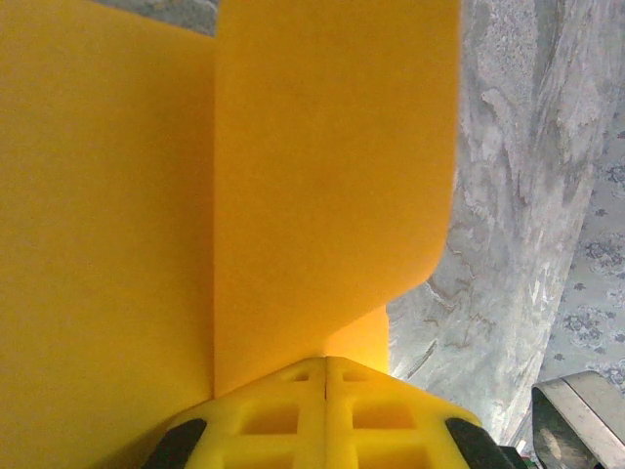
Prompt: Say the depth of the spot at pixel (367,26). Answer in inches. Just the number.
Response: 3

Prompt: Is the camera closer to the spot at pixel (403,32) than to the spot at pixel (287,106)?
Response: no

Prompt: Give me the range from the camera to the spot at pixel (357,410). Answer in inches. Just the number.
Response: 3

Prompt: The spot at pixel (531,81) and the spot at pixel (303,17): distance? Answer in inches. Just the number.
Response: 6

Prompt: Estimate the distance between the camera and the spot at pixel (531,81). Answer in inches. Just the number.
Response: 7

